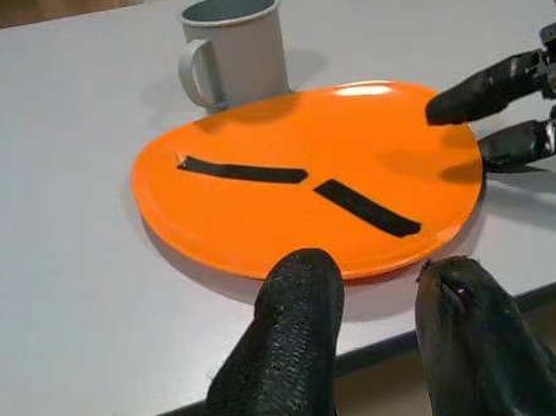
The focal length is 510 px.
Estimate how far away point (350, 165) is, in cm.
35.8
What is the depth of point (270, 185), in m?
0.34
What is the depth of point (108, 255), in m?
0.31
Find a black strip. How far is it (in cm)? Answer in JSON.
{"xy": [334, 190], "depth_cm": 33.7}
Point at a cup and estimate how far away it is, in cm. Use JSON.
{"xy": [234, 55], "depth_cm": 39.5}
